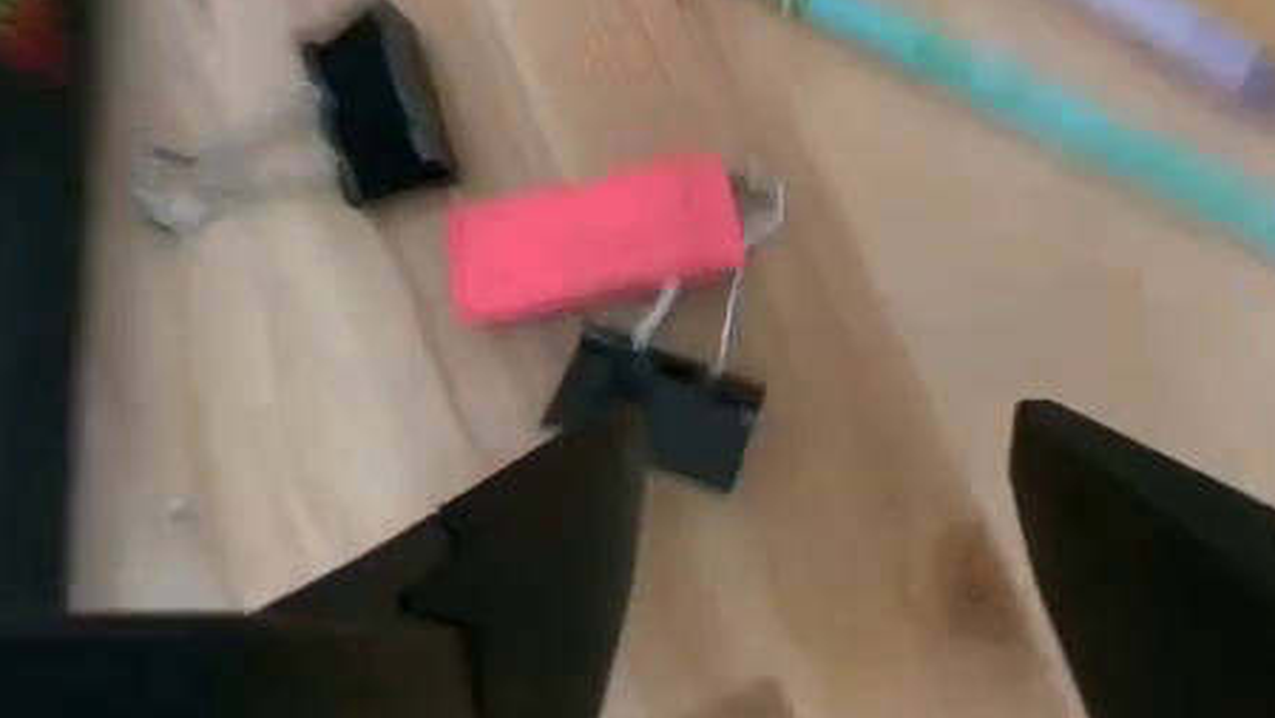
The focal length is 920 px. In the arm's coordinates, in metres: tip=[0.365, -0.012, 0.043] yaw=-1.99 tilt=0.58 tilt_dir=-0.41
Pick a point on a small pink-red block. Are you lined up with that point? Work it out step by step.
Small pink-red block: pixel (597, 236)
Where the gripper would land: (814, 464)
Offset right in the picture ≈ -0.036 m
Offset up in the picture ≈ 0.037 m
Picture right, in the arm's axes = (cos(yaw), sin(yaw)) = (cos(-1.99), sin(-1.99)) = (-0.407, -0.913)
Picture up, in the arm's axes = (-sin(yaw), cos(yaw)) = (0.913, -0.407)
Move = offset right * picture right + offset up * picture up = -0.036 * (-0.407, -0.913) + 0.037 * (0.913, -0.407) = (0.048, 0.018) m
New position = tip + move = (0.365, -0.012) + (0.048, 0.018) = (0.413, 0.006) m
Distance to move = sqrt(0.048^2 + 0.018^2) = 0.051 m
Lined up (within 0.02 m)? 0.051 >= 0.02, so no
